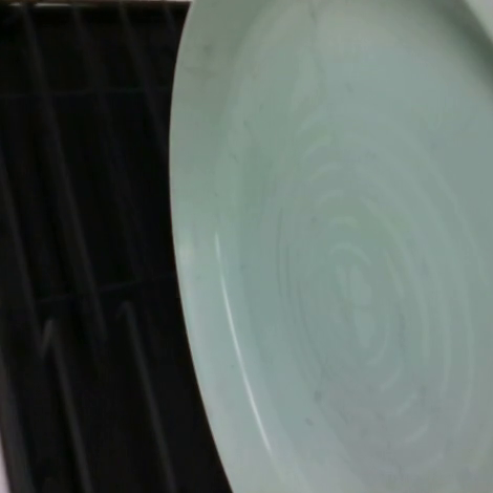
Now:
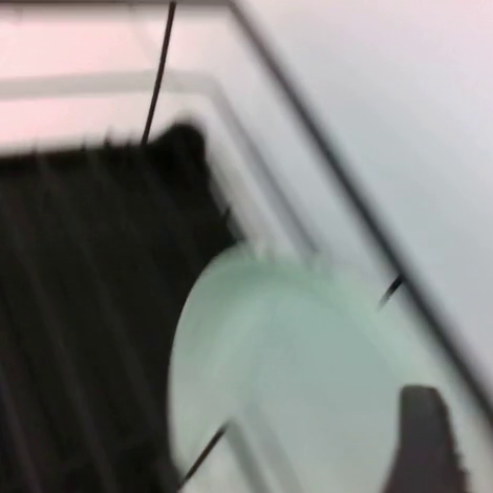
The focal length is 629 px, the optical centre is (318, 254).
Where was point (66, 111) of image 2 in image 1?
out of view
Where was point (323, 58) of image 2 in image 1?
out of view
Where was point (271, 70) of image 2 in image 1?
out of view
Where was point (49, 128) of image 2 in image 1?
out of view
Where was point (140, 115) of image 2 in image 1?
out of view
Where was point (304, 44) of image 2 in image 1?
out of view
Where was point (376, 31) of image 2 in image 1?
out of view
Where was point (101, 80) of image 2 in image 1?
out of view
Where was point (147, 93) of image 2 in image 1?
out of view
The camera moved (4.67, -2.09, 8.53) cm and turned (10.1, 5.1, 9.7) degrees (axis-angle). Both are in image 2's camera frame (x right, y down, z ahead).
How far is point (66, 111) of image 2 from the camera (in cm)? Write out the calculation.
Same point in image 1: out of view, so can't triangulate
Depth by eye ≈ 37.8 cm
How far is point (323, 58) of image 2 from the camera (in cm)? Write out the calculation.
Same point in image 1: out of view, so can't triangulate
Depth by eye ≈ 38.1 cm
